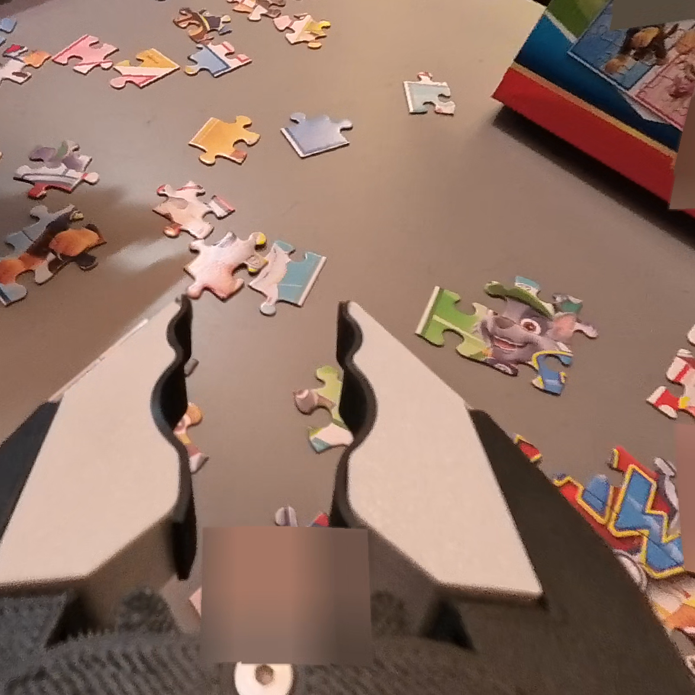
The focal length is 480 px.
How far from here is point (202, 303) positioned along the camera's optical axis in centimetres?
25.3

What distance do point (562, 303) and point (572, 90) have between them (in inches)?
5.82

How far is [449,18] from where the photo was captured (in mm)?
439

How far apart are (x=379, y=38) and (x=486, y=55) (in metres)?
0.089

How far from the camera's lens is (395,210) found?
12.32 inches

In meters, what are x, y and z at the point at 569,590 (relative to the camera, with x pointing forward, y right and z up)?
(0.068, 0.027, -0.031)

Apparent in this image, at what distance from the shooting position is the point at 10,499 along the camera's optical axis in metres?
0.065

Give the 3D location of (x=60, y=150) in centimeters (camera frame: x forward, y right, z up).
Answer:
(28.6, -19.2, 13.1)

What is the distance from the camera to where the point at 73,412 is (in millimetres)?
82

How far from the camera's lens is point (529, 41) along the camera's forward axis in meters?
0.340

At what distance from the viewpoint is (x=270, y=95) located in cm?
34.9

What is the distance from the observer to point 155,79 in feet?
1.102

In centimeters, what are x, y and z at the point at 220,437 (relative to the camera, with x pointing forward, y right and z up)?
(21.9, -6.3, -4.2)

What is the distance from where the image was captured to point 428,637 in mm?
70

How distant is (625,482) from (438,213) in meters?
0.179
